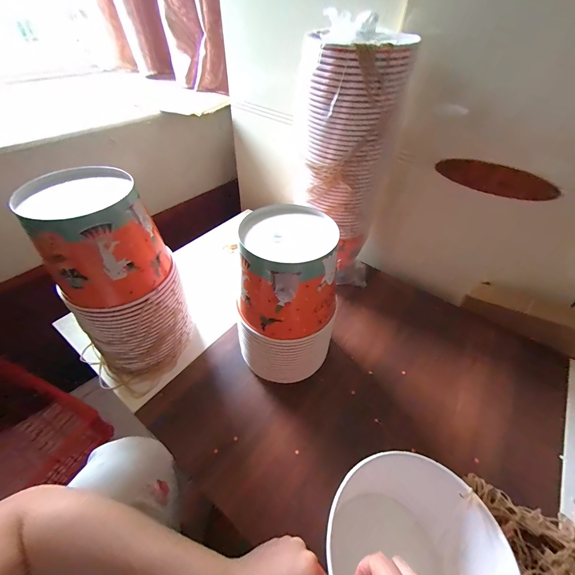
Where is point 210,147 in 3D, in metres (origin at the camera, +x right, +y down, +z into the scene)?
(-0.266, -0.482, 0.981)

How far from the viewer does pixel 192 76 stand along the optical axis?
1029 millimetres

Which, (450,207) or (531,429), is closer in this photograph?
(531,429)

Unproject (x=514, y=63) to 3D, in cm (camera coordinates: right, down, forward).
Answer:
(56.5, -55.7, 70.9)

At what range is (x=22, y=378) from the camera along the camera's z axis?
0.753 metres

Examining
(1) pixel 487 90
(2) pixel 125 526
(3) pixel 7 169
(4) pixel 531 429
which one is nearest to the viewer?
(2) pixel 125 526

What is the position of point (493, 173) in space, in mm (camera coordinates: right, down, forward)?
(372, -206, 515)

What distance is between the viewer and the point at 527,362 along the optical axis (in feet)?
1.758

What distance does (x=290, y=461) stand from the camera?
1.371 feet

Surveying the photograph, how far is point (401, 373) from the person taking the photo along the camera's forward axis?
1.704 feet

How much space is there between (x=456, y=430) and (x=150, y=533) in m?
0.443

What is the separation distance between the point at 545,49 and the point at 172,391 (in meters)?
1.124

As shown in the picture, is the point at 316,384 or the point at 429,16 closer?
the point at 316,384

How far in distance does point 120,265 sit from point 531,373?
0.702m

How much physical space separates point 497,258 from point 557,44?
511 mm

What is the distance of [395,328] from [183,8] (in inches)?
48.66

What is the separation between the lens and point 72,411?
840 mm

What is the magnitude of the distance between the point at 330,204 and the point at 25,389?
0.924 m

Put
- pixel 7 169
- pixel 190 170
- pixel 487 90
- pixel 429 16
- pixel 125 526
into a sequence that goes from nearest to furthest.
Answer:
pixel 125 526
pixel 7 169
pixel 429 16
pixel 487 90
pixel 190 170

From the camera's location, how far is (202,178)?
1.060 metres

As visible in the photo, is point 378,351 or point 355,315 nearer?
point 378,351

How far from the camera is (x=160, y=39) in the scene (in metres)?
1.211

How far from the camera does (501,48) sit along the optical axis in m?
0.694
